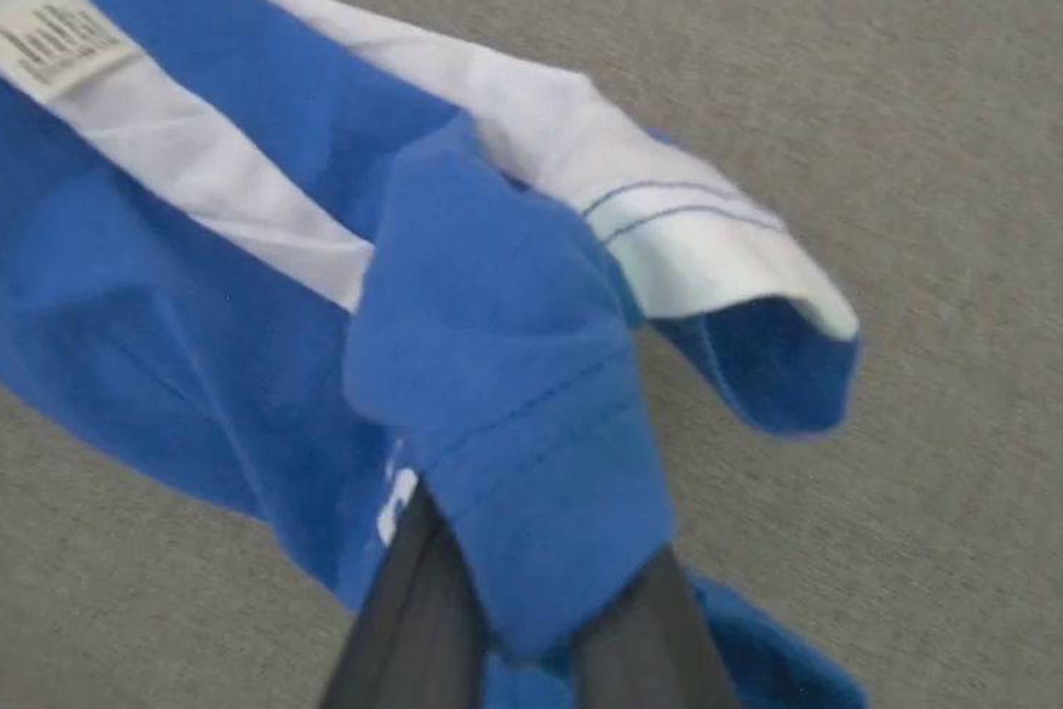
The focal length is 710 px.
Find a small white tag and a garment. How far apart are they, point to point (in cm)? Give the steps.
Small white tag: pixel (46, 37), depth ~ 17.2 cm
Garment: pixel (39, 159), depth ~ 17.2 cm
Difference in the image plane ~ 3.0 cm
Depth difference = 17.2 - 17.2 = 0.0 cm
Distance = sqrt(difference in the image plane**2 + depth difference**2) = sqrt(3.0**2 + 0.0**2) = 3.0 cm
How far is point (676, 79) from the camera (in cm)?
20.2
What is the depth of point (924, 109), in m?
0.204
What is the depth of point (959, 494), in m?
0.190
